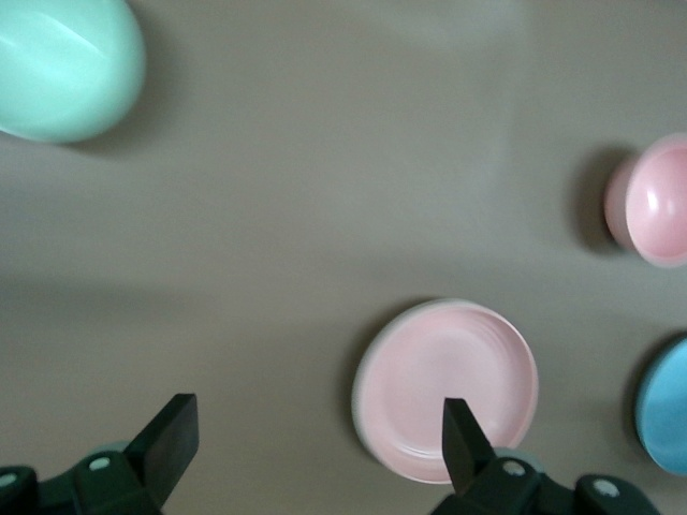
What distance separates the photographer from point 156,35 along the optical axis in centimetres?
34.1

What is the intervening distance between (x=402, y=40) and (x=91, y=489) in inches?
16.40

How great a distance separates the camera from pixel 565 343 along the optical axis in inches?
19.58

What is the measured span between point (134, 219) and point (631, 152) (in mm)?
540

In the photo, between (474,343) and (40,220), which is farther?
(474,343)

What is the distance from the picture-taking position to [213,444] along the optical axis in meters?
0.404

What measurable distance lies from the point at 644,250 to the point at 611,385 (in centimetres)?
18.4

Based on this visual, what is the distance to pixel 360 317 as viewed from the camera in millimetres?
425

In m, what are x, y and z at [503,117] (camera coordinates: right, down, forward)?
(0.165, -0.152, 0.435)

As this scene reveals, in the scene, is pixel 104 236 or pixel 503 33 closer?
pixel 104 236

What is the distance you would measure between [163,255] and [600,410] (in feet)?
1.796

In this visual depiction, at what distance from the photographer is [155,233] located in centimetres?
36.4

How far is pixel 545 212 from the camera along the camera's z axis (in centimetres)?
46.5

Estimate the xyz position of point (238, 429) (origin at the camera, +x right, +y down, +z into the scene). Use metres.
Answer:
(-0.107, 0.165, 0.409)

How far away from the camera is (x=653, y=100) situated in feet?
1.581

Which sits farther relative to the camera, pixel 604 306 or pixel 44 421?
pixel 604 306

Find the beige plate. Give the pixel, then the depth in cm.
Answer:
(365, 378), 40.9 cm

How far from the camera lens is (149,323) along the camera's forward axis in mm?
374
